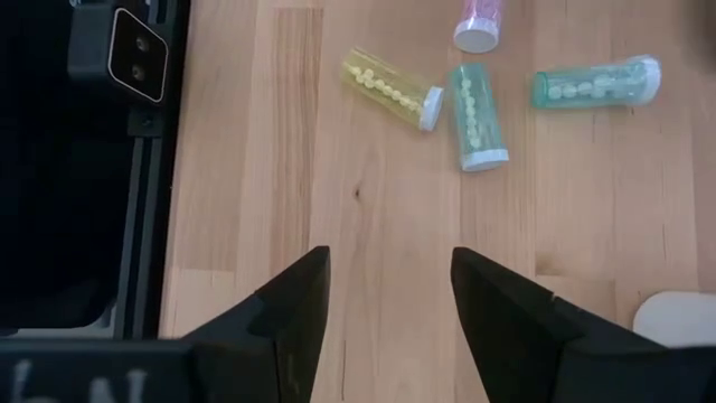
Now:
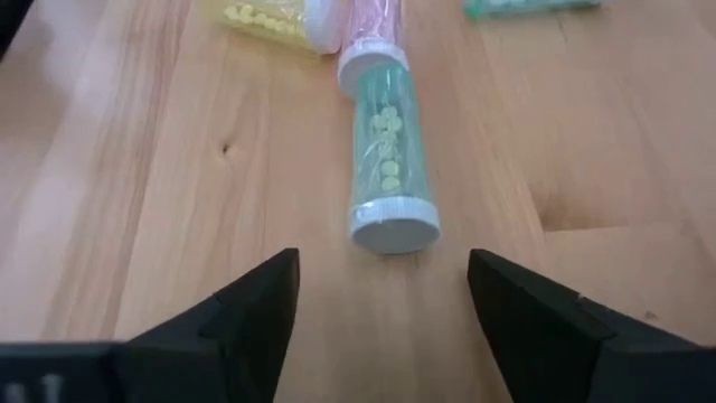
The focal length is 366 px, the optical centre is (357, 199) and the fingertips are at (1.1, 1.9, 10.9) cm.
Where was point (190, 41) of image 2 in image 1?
[326, 94]
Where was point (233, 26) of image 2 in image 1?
[357, 84]
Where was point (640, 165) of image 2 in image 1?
[602, 242]
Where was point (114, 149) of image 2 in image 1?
[285, 179]
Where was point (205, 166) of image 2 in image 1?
[344, 204]
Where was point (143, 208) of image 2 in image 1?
[310, 227]
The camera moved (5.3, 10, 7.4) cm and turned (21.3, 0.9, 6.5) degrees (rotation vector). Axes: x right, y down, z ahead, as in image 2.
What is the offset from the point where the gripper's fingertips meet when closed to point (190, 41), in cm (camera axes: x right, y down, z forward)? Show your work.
In image 1: (326, 94)
Lens distortion: small
With the camera's turn undone = (326, 94) rotated by (-21.3, -0.9, -6.5) degrees = (318, 237)
Parallax in y = 237 - 41 = 196 px
Pixels from centre = 237 - 199 = 38 px
Depth = (focal length × move down - pixels from centre × move ahead) / parallax = (366 × 10 - 38 × 7.4) / 196 = (3660 - 281.2) / 196 = 3378.8 / 196 = 17.2 cm
Right of the camera = (x - centre x) × depth / focal length = (190 - 357) × 17.2 / 366 = -7.8 cm
Down from the camera = (y - centre y) × depth / focal length = (41 - 199) × 17.2 / 366 = -7.4 cm
Offset = (right, down, depth) - fingertips = (-7.8, -7.4, 17.2) - (1.1, 1.9, 10.9) = (-8.9, -9.3, 6.3) cm
Between the fingers? no
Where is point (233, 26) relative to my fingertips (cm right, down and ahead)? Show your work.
In image 1: (357, 84)
Lens distortion: small
With the camera's turn undone = (357, 84) rotated by (-21.3, -0.9, -6.5) degrees = (346, 224)
Parallax in y = 224 - 26 = 198 px
Pixels from centre = 224 - 199 = 25 px
Depth = (focal length × move down - pixels from centre × move ahead) / parallax = (366 × 10 - 25 × 7.4) / 198 = (3660 - 185) / 198 = 3475 / 198 = 17.6 cm
Right of the camera ≈ -6.1 cm
Down from the camera ≈ -8.4 cm
Offset = (right, down, depth) - fingertips = (-6.1, -8.4, 17.6) - (1.1, 1.9, 10.9) = (-7.2, -10.3, 6.7) cm
Between the fingers? no
